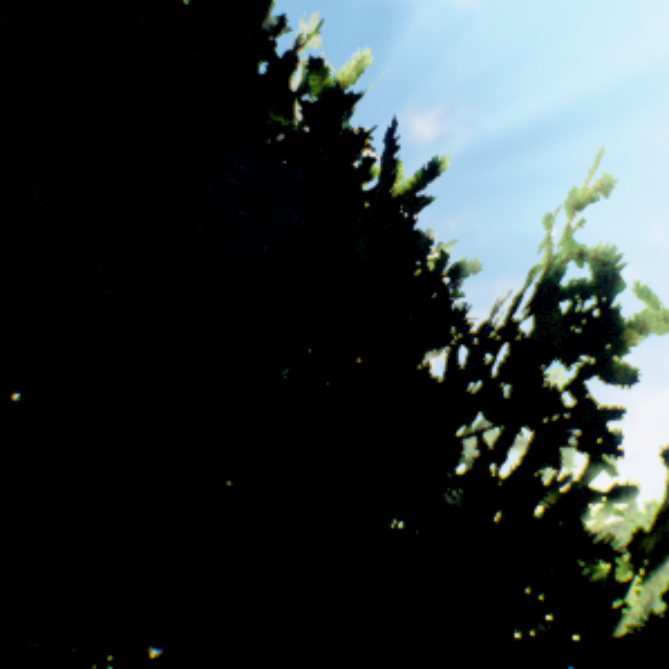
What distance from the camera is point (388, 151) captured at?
1.83 meters

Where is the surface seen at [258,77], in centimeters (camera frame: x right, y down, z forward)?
(-63, -219, 587)

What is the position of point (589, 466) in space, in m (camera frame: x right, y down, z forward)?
(1.17, 0.58, 3.32)

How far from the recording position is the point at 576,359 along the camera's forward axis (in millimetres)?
2457

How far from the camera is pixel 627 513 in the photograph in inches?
136

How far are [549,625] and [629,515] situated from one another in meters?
0.68

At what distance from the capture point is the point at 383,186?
187 cm

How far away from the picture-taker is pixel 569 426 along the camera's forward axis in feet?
7.96

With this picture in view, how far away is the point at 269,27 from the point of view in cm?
568

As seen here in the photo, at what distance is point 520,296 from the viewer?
2.80m

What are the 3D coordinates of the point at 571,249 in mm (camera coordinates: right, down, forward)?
(865, -309, 2509)

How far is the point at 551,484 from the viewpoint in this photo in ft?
10.9

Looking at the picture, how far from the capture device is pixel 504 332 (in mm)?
2708
